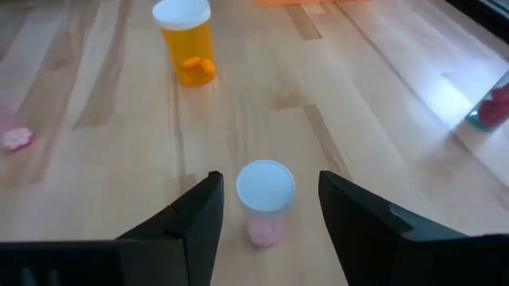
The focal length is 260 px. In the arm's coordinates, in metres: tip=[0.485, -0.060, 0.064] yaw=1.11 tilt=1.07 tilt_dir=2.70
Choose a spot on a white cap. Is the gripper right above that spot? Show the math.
White cap: at (266, 187)
Spot straight below the gripper: (277, 187)
Gap right in the picture ≈ -0.005 m
Gap up in the picture ≈ 0.001 m
Picture right, in the arm's axes = (cos(yaw), sin(yaw)) = (cos(1.11), sin(1.11)) = (0.445, 0.896)
Picture up, in the arm's axes = (-sin(yaw), cos(yaw)) = (-0.896, 0.445)
Move = gap right * picture right + gap up * picture up = -0.005 * (0.445, 0.896) + 0.001 * (-0.896, 0.445) = (-0.003, -0.004) m
New position = tip + move = (0.485, -0.060) + (-0.003, -0.004) = (0.482, -0.064) m
Length of the move = sqrt((-0.003)^2 + (-0.004)^2) = 0.005 m
Lined up (within 0.02 m)? 0.005 < 0.02, so yes
